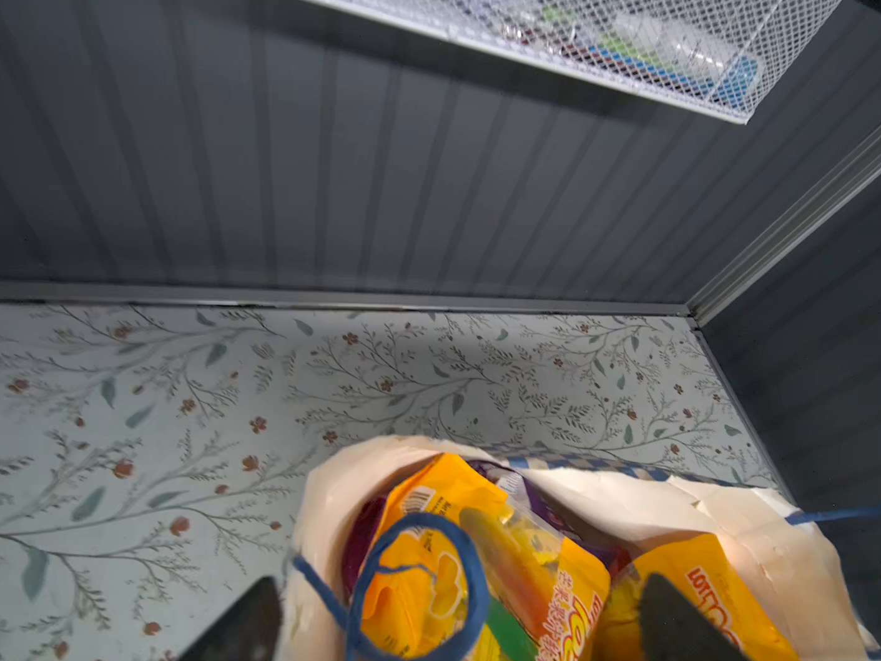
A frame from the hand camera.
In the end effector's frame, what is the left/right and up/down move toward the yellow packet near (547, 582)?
5.8 cm right, 14.6 cm down
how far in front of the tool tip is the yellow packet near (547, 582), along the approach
11.5 cm
